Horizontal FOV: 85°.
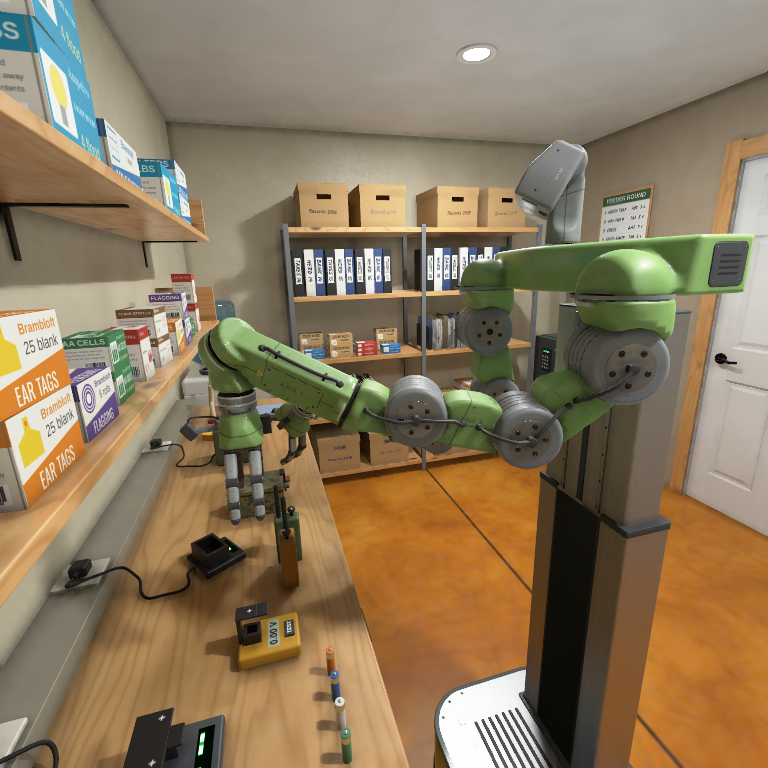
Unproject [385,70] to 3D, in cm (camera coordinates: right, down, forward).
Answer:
(0.7, -151.0, 202.4)

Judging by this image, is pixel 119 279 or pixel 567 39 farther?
pixel 567 39

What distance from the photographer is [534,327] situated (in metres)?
3.21

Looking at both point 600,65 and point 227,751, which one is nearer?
point 227,751

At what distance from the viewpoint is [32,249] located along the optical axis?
35.92 inches

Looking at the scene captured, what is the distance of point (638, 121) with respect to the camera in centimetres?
284.9

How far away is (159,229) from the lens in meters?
1.35

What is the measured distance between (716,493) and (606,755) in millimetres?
2253

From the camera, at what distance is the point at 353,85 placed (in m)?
2.18

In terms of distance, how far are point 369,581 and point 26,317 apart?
201.7 cm

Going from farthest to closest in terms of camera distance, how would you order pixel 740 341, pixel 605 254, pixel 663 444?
pixel 740 341 → pixel 663 444 → pixel 605 254

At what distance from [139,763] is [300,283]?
2.46m

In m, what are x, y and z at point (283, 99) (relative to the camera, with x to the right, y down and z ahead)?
(-0.557, -1.578, 2.331)

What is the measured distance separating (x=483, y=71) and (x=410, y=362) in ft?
6.46

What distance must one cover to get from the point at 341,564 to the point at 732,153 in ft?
9.71

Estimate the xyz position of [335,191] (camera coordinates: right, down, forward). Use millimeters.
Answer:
(-301, -1194, 2607)

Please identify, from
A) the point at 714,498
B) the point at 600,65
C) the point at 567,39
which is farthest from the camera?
the point at 714,498

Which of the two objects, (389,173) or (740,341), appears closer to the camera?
(740,341)

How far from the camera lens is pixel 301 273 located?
2687mm

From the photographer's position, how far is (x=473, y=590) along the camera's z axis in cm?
204.1

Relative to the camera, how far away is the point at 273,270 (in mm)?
2995

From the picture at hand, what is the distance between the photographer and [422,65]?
6.509 feet

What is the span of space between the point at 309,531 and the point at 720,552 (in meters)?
2.38
